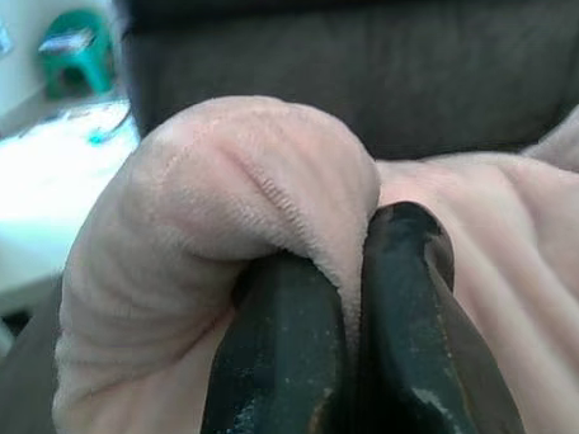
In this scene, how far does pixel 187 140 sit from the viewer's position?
0.261 ft

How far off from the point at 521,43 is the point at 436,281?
63.8cm

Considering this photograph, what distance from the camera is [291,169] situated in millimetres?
77

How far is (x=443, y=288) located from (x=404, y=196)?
0.124 ft

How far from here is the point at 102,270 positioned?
0.312 ft

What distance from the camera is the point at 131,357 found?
0.367 ft

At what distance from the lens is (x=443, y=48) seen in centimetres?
61.2

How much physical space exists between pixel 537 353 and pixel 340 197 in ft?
0.158

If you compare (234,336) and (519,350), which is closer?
(234,336)

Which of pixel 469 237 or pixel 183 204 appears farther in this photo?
pixel 469 237

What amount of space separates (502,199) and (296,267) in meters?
0.066

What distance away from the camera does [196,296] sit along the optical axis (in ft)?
0.304

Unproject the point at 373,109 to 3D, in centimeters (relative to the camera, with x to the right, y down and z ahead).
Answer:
(10.3, -13.2, 62.5)

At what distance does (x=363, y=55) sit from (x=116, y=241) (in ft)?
1.898

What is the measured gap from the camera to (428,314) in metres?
0.063

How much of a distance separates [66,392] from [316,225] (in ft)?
0.266

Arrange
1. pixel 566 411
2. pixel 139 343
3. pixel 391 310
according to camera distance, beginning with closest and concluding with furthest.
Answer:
pixel 391 310
pixel 566 411
pixel 139 343

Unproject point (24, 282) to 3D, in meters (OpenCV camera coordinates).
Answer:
(-0.461, 0.113, 0.904)

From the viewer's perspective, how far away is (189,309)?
97 millimetres

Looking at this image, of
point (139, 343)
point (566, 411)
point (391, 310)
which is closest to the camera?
point (391, 310)

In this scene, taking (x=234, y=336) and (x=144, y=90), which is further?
(x=144, y=90)

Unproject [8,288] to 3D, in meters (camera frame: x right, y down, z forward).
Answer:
(-0.487, 0.124, 0.900)

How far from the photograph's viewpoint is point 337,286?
0.234 ft
